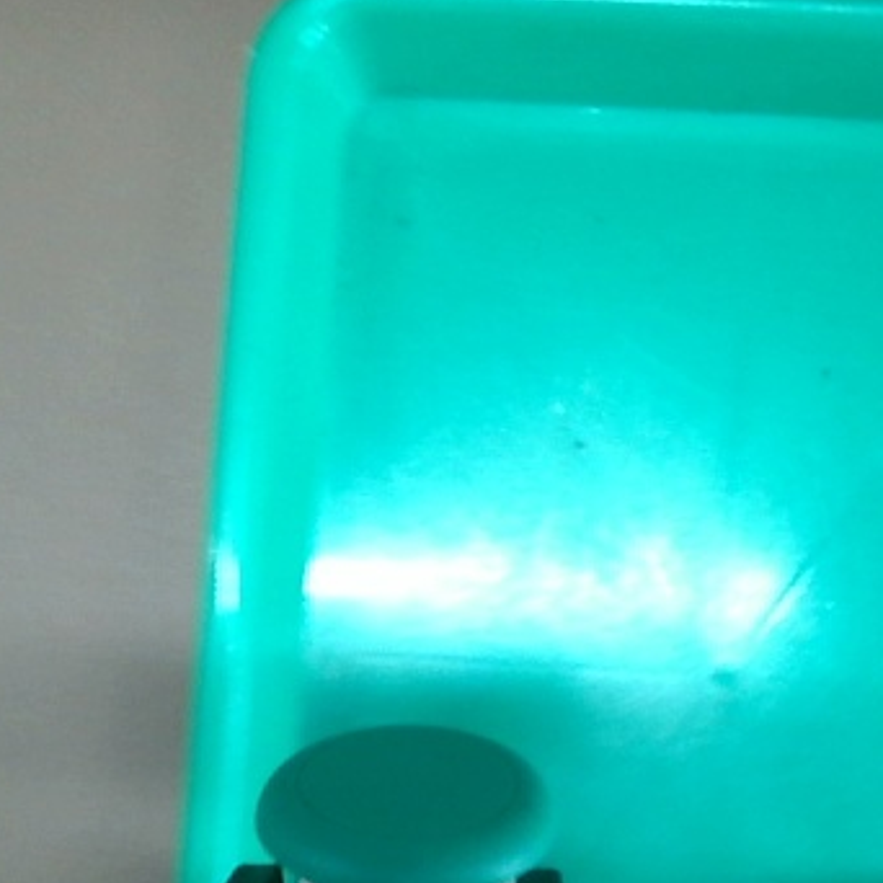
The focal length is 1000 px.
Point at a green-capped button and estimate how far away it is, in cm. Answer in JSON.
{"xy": [411, 817], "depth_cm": 12.9}
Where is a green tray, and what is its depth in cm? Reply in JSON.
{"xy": [755, 380], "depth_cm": 25.4}
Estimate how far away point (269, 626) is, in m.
0.239
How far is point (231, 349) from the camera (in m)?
0.233
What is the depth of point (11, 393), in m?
0.258
